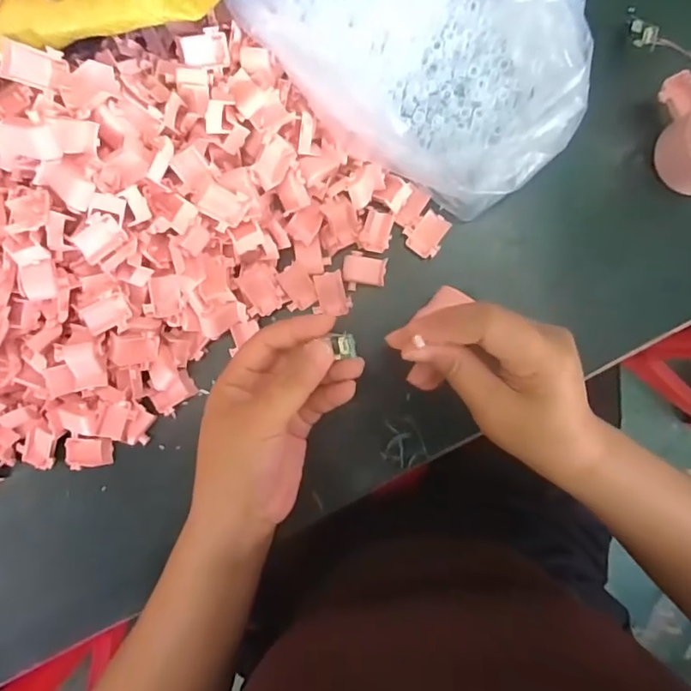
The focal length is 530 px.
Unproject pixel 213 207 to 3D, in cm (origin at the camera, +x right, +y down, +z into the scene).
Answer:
(-8.6, -9.0, 34.4)

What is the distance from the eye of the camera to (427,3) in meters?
0.37

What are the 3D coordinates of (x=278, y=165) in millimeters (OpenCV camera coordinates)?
(-45, -121, 354)

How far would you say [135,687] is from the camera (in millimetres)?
319

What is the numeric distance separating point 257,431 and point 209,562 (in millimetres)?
87

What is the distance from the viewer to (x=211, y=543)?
313mm

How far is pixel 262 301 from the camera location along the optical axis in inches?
15.09

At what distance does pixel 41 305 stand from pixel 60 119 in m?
0.13

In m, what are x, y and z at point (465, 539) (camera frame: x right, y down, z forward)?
(0.105, 0.169, 0.461)

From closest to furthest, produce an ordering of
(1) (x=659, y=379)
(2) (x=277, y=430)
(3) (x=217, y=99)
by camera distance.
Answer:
(2) (x=277, y=430)
(3) (x=217, y=99)
(1) (x=659, y=379)

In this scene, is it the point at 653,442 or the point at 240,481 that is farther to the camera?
the point at 653,442

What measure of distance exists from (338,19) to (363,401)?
274mm

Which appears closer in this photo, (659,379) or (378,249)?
(378,249)

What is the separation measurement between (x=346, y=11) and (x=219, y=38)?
0.303 ft

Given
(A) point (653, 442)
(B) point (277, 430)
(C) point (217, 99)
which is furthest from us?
(A) point (653, 442)

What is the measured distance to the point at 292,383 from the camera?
30.7cm

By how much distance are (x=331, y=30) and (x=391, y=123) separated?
0.08 m

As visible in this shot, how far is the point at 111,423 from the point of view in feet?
1.27

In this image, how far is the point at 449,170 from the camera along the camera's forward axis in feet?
1.20

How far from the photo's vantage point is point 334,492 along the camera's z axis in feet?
1.33

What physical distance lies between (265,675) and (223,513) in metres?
0.09

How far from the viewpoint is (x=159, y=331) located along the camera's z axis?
38.5 cm

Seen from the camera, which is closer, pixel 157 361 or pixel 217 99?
pixel 217 99
